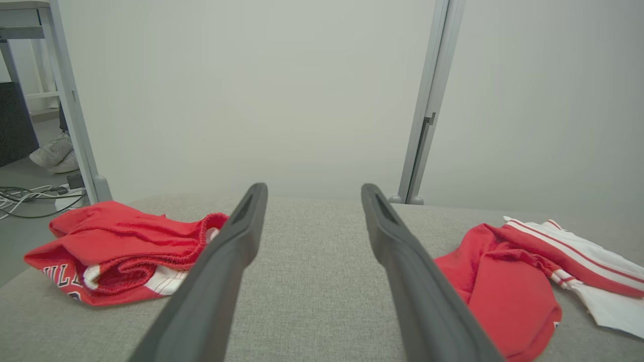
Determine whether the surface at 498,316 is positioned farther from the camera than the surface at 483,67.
no
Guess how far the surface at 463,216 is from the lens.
43.7 centimetres
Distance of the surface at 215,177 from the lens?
76.9 centimetres
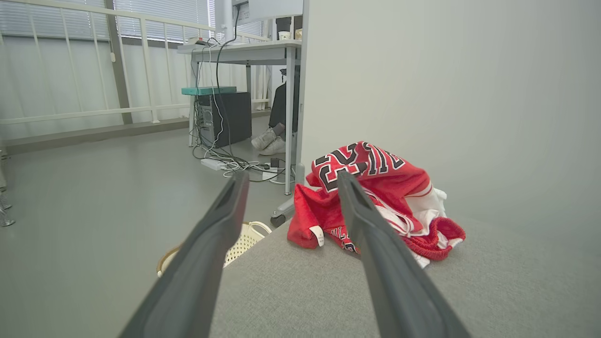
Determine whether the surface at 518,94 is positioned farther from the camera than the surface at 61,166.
no
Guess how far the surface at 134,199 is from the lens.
125.2 centimetres
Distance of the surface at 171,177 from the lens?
150.2 centimetres
